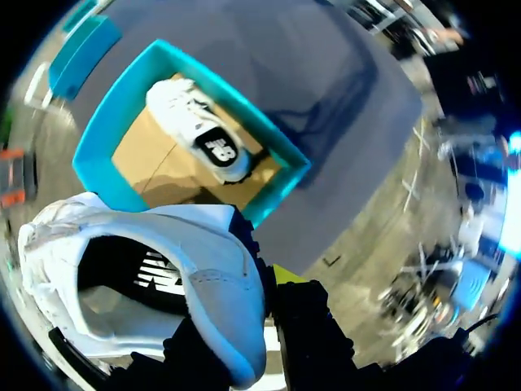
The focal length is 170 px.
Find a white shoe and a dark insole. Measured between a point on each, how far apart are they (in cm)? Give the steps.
White shoe: pixel (177, 106), depth ≈ 23.8 cm
Dark insole: pixel (217, 146), depth ≈ 24.5 cm
Offset across the image ≈ 10.9 cm
Depth offset = 24.5 - 23.8 = 0.7 cm
Distance = sqrt(offset across the image^2 + depth offset^2) = sqrt(10.9^2 + 0.7^2) = 10.9 cm
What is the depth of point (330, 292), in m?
1.40
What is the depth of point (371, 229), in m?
1.31
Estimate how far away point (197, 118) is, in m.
0.24
